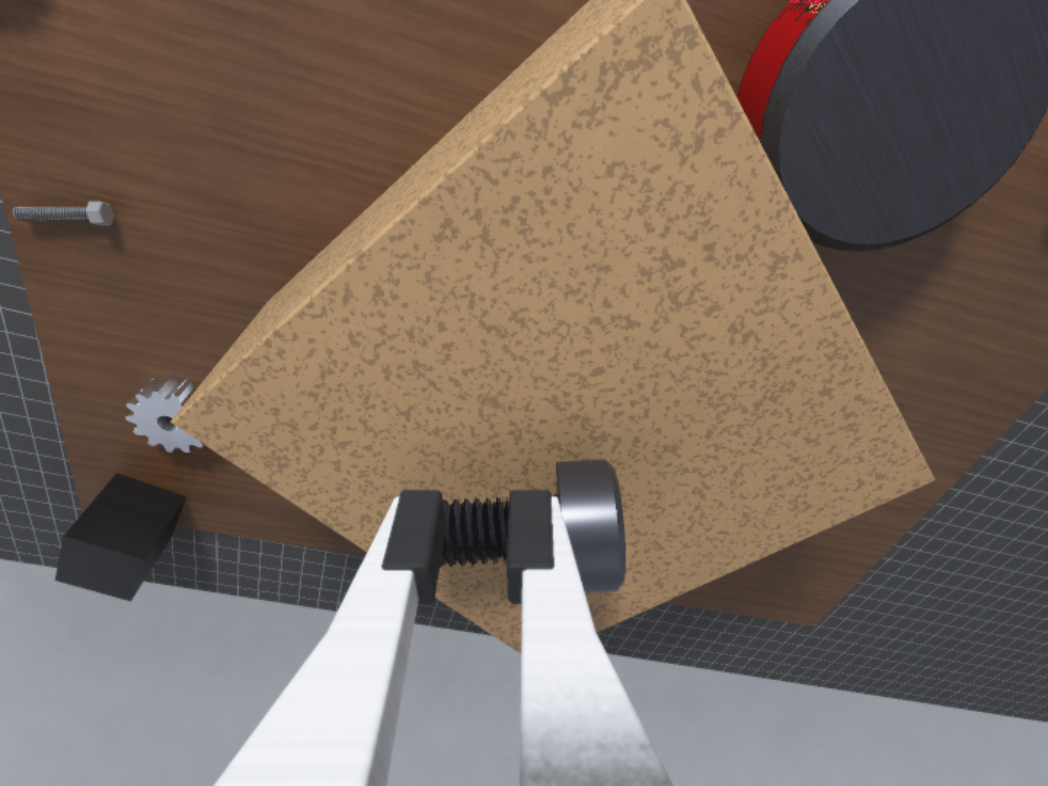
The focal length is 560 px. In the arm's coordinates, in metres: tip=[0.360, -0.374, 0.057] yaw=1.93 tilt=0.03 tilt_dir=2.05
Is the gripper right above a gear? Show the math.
Gear: at (159, 414)
Spot straight below the gripper: (488, 343)
Error right in the image ≈ -0.153 m
Error up in the image ≈ -0.074 m
Image right, in the arm's axes = (cos(yaw), sin(yaw)) = (cos(1.93), sin(1.93)) = (-0.352, 0.936)
Image up, in the arm's axes = (-sin(yaw), cos(yaw)) = (-0.936, -0.352)
Move = error right × image right + error up × image up = -0.153 × (-0.352, 0.936) + (-0.074) × (-0.936, -0.352) = (0.123, -0.117) m
Goal = tip + move = (0.360, -0.374) + (0.123, -0.117) = (0.483, -0.491) m
Distance to move = √(0.123² + (-0.117)²) = 0.170 m
Lined up (within 0.02 m)? 0.170 ≥ 0.02, so no
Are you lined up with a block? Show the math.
Block: at (118, 537)
Spot straight below the gripper: (488, 343)
Error right in the image ≈ -0.182 m
Error up in the image ≈ -0.130 m
Image right, in the arm's axes = (cos(yaw), sin(yaw)) = (cos(1.93), sin(1.93)) = (-0.352, 0.936)
Image up, in the arm's axes = (-sin(yaw), cos(yaw)) = (-0.936, -0.352)
Move = error right × image right + error up × image up = -0.182 × (-0.352, 0.936) + (-0.130) × (-0.936, -0.352) = (0.186, -0.125) m
Goal = tip + move = (0.360, -0.374) + (0.186, -0.125) = (0.546, -0.499) m
Distance to move = √(0.186² + (-0.125)²) = 0.224 m
Lined up (within 0.02 m)? 0.224 ≥ 0.02, so no
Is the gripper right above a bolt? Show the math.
Bolt: at (582, 517)
Spot straight below the gripper: (488, 343)
Error right in the image ≈ 0.025 m
Error up in the image ≈ -0.036 m
Image right, in the arm's axes = (cos(yaw), sin(yaw)) = (cos(1.93), sin(1.93)) = (-0.352, 0.936)
Image up, in the arm's axes = (-sin(yaw), cos(yaw)) = (-0.936, -0.352)
Move = error right × image right + error up × image up = 0.025 × (-0.352, 0.936) + (-0.036) × (-0.936, -0.352) = (0.025, 0.036) m
Goal = tip + move = (0.360, -0.374) + (0.025, 0.036) = (0.385, -0.338) m
Distance to move = √(0.025² + 0.036²) = 0.044 m
Lined up (within 0.02 m)? 0.044 ≥ 0.02, so no
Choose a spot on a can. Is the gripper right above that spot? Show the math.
Can: at (895, 109)
Spot straight below the gripper: (488, 343)
Error right in the image ≈ 0.120 m
Error up in the image ≈ 0.048 m
Image right, in the arm's axes = (cos(yaw), sin(yaw)) = (cos(1.93), sin(1.93)) = (-0.352, 0.936)
Image up, in the arm's axes = (-sin(yaw), cos(yaw)) = (-0.936, -0.352)
Move = error right × image right + error up × image up = 0.120 × (-0.352, 0.936) + 0.048 × (-0.936, -0.352) = (-0.087, 0.095) m
Goal = tip + move = (0.360, -0.374) + (-0.087, 0.095) = (0.273, -0.279) m
Distance to move = √((-0.087)² + 0.095²) = 0.129 m
Lined up (within 0.02 m)? 0.129 ≥ 0.02, so no
